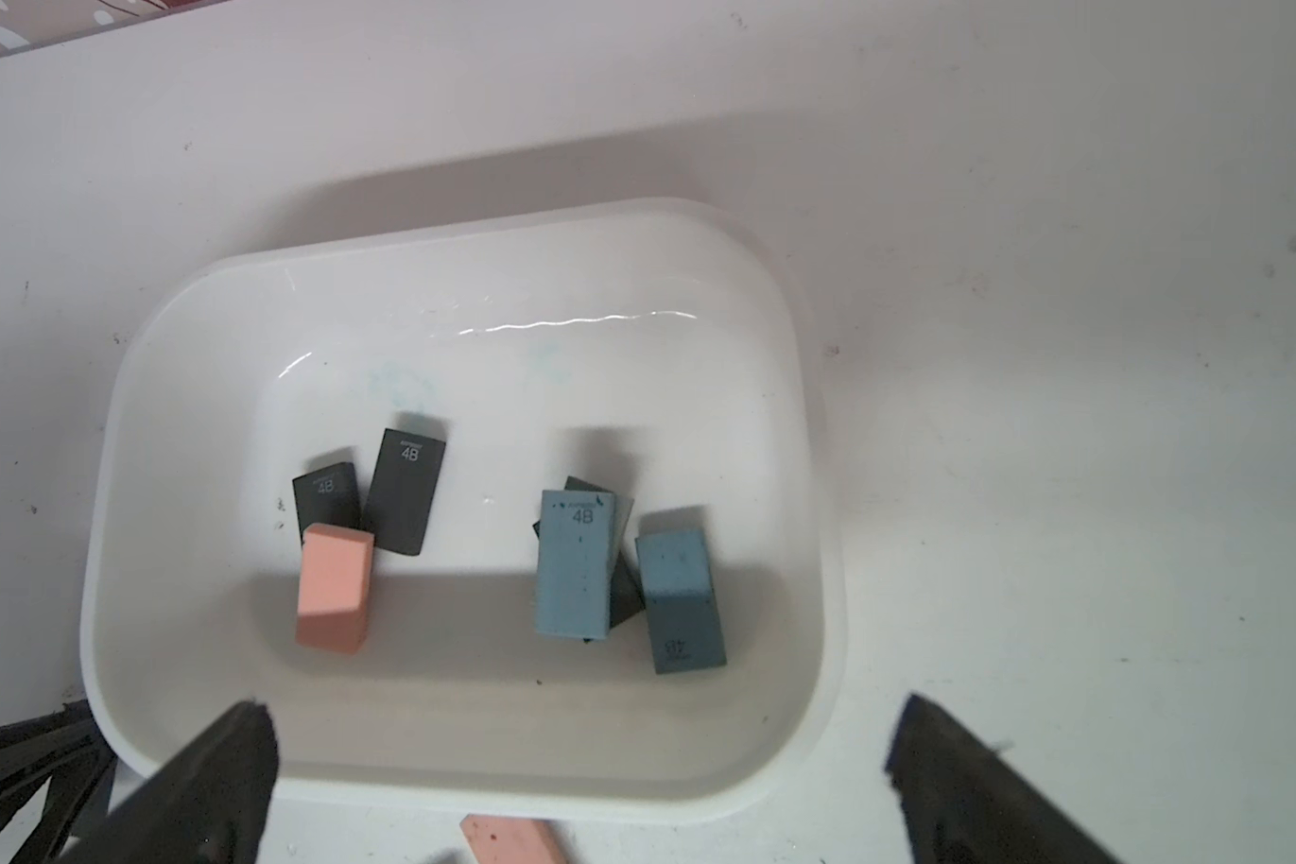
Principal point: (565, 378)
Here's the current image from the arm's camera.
With the camera at the origin and axes x right, y down, z forward, what are the coordinates of the blue eraser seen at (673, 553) in cm?
(3.4, 6.1, 22.8)
